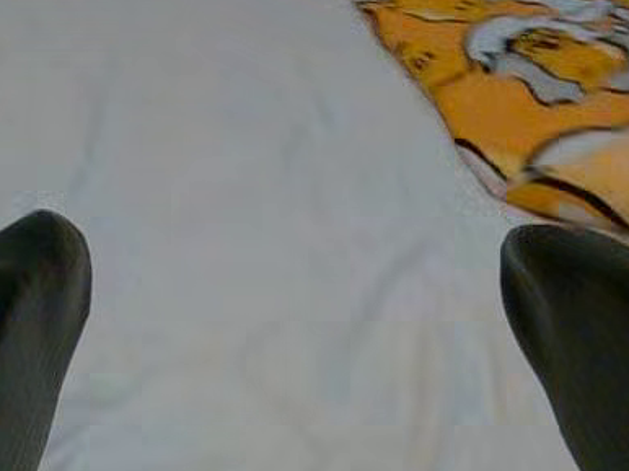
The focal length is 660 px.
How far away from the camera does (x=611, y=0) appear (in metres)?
0.801

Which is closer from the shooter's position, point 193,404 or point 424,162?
point 193,404

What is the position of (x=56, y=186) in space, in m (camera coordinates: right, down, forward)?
(-0.168, -0.031, 0.412)

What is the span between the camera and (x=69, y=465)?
0.251 meters

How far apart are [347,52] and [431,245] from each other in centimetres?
31.4

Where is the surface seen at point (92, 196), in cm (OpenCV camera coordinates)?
(-14.1, -2.4, 40.7)

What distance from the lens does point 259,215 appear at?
0.402m

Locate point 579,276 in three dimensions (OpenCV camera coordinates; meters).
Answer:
(0.033, 0.005, 0.087)

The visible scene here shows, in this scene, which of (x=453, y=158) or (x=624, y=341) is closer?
(x=624, y=341)

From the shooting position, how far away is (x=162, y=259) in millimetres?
358

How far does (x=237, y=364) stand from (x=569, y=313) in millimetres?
228

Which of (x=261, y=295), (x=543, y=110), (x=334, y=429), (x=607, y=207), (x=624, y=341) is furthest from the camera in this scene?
(x=543, y=110)

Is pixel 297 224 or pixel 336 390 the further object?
pixel 297 224

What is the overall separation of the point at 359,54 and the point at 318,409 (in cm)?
43.5

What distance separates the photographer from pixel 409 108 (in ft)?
1.788

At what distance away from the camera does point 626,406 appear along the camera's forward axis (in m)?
0.079

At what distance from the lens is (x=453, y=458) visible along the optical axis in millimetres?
277

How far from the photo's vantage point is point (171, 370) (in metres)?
0.293

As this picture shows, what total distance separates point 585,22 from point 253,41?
0.354 m

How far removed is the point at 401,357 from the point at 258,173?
181 mm

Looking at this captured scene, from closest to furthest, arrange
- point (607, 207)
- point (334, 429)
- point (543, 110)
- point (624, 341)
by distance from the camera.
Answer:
1. point (624, 341)
2. point (334, 429)
3. point (607, 207)
4. point (543, 110)

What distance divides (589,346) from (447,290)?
0.274 metres

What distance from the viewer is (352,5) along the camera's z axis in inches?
30.41
